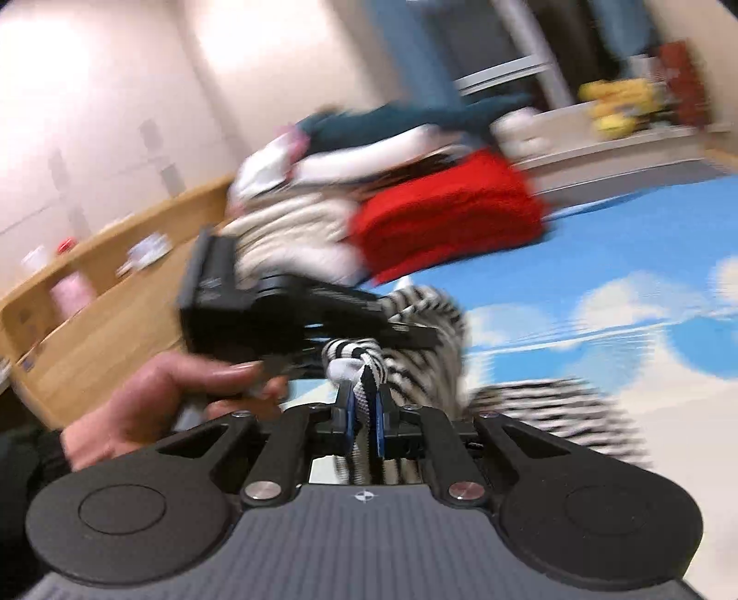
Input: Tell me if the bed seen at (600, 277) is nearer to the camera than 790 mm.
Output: yes
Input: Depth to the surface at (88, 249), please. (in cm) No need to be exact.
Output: roughly 89 cm
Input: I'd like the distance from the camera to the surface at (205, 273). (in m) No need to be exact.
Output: roughly 0.19 m
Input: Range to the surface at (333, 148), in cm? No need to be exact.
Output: roughly 114 cm
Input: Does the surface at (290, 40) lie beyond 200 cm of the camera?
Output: no
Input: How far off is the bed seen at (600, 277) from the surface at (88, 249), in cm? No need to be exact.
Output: roughly 147 cm
